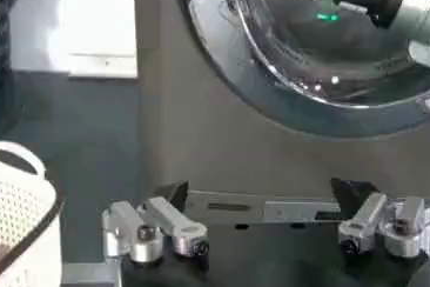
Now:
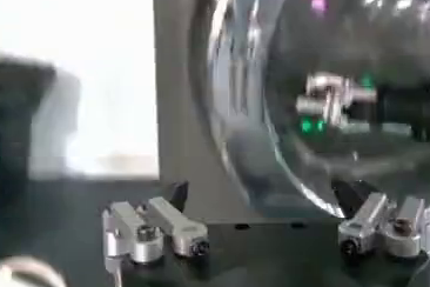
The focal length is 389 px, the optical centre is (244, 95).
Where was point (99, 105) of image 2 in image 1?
[80, 0]
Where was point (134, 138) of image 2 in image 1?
[117, 37]
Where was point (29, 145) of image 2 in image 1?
[9, 38]
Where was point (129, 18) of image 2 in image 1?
out of view
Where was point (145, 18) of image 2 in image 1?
out of view
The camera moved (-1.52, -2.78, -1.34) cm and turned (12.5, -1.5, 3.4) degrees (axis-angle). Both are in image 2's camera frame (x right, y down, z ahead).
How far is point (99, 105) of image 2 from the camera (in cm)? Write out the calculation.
Match in image 1: (80, 0)
Lens distortion: small
With the camera's turn undone = (80, 0) rotated by (-12.5, 1.5, -3.4) degrees = (93, 96)
Disparity in y = 96 − 105 = -9 px, too small to triangulate
Depth ≈ 127.6 cm
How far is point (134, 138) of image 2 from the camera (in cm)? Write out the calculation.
Match in image 1: (117, 37)
Lens distortion: small
With the camera's turn undone = (117, 37) rotated by (-12.5, 1.5, -3.4) degrees = (128, 130)
Disparity in y = 130 − 138 = -8 px, too small to triangulate
Depth ≈ 132.2 cm
